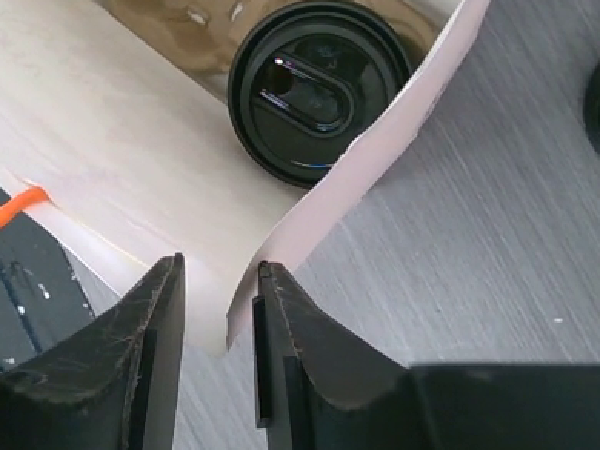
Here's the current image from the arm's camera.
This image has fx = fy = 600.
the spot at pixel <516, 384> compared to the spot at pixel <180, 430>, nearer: The spot at pixel <516, 384>.
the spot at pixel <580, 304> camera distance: 38.6 centimeters.
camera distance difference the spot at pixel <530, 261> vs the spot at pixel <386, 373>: 30.7 centimeters.
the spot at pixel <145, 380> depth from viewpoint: 8.8 centimeters.
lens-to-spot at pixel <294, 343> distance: 9.1 centimeters.
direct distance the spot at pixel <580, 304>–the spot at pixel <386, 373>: 34.5 centimeters.
